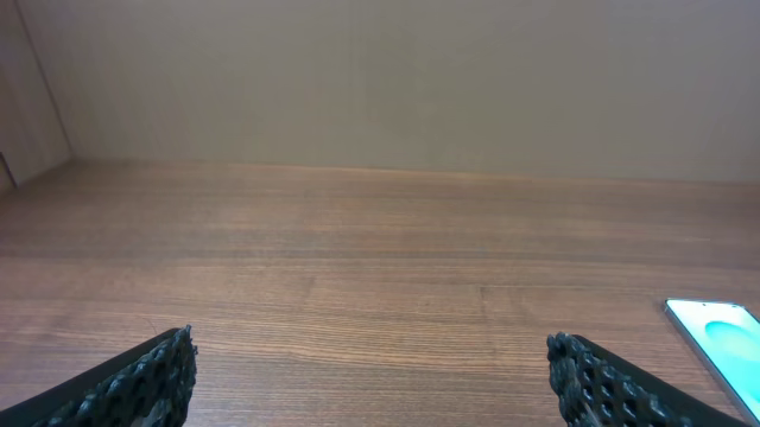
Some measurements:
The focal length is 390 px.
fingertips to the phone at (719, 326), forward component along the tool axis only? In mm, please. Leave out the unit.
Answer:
186
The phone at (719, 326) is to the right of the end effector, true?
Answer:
yes
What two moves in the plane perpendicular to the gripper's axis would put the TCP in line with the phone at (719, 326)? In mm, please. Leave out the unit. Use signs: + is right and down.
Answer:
(296, 162)
